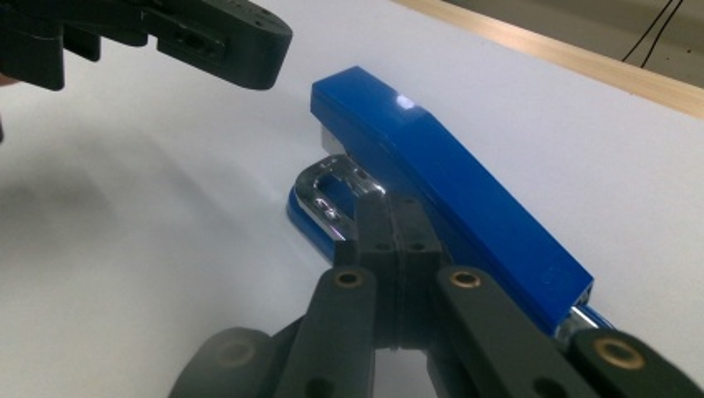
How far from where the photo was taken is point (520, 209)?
108mm

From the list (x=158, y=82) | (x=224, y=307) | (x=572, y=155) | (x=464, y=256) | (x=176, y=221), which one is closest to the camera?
(x=464, y=256)

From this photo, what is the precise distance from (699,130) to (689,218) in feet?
0.274

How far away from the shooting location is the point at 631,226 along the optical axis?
0.161 m

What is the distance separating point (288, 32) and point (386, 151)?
54 mm

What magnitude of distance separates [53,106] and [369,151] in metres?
0.221

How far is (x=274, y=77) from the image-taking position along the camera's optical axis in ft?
0.434

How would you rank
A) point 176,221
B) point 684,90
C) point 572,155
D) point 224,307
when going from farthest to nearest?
point 684,90
point 572,155
point 176,221
point 224,307

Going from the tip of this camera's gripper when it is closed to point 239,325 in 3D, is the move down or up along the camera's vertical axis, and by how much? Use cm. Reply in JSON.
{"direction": "down", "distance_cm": 3.9}

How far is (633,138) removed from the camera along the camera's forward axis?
8.07 inches

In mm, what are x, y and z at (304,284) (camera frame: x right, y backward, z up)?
(-18, -140, -33)

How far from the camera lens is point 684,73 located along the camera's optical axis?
1.013 m

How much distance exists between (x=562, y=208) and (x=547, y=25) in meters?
1.277

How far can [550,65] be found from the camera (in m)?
0.265

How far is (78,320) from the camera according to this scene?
0.129m

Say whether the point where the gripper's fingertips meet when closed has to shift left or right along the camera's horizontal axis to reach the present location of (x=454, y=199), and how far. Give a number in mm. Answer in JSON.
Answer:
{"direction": "right", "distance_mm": 22}

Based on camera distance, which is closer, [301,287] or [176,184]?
[301,287]

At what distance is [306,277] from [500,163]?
11.8 centimetres

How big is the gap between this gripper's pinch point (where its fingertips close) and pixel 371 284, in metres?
0.058

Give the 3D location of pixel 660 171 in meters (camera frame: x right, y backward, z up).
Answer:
(0.161, -0.186, 0.014)

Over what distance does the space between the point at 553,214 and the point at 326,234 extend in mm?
106

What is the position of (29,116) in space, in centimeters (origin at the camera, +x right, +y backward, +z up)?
(-19.4, -21.5, 4.9)

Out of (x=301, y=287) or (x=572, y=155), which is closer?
(x=301, y=287)

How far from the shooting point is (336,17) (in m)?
0.322

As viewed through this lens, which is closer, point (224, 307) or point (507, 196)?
point (507, 196)

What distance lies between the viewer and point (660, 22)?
0.971m

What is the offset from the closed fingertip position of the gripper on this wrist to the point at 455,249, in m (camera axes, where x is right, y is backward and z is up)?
(0.023, 0.003, -0.009)
